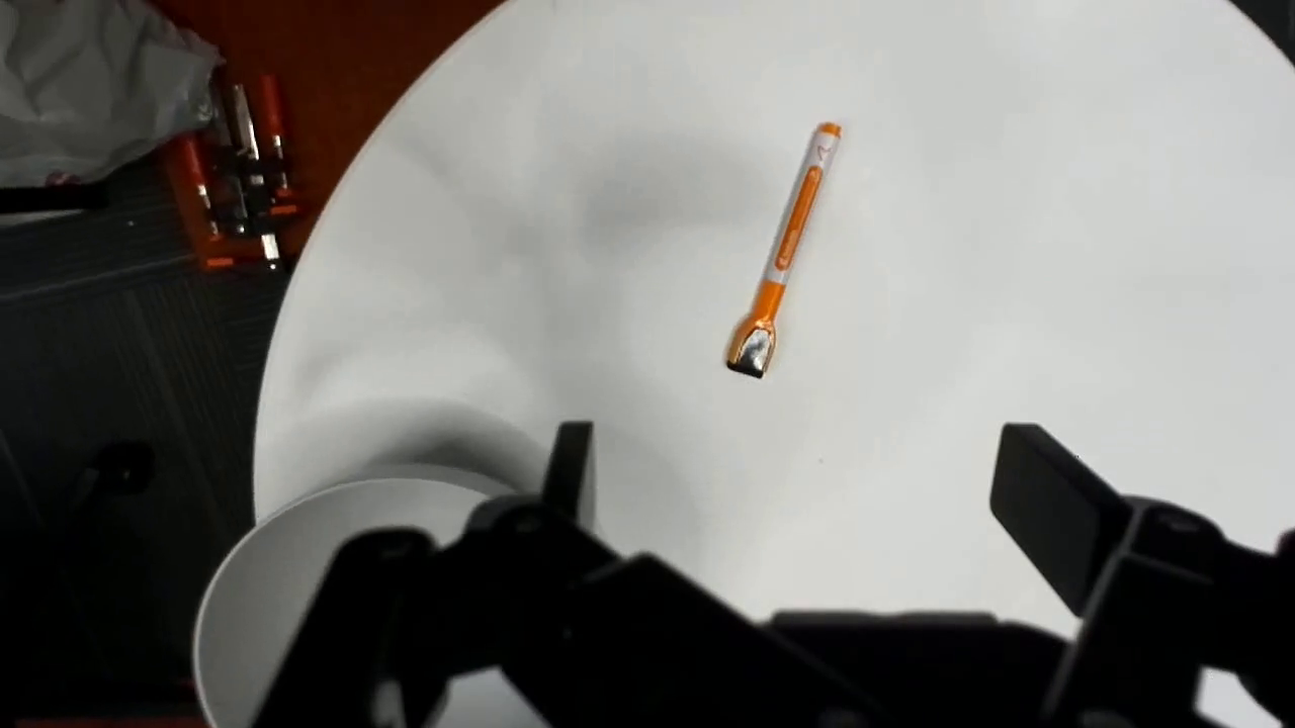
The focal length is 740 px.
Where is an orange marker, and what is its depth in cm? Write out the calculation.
Location: (753, 337)
Opposite edges: (743, 372), (826, 124)
Size in the image = sqrt((826 - 743)**2 + (372 - 124)**2) = 262 px
Real size ~ 11.9 cm
Depth = focal length * real size / size in the image = 740 * 11.9 / 262 = 33.6 cm
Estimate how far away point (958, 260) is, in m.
0.356
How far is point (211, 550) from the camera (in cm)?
115.1
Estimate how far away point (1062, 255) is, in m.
0.357
